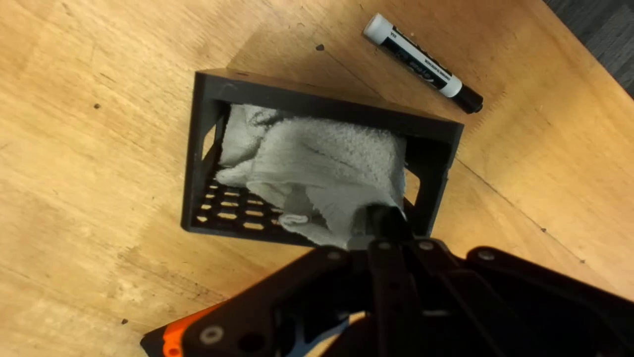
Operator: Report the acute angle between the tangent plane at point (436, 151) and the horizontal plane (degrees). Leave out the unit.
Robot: 84
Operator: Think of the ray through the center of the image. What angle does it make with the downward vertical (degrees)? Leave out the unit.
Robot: 19
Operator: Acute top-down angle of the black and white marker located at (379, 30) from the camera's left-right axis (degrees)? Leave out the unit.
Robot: 34
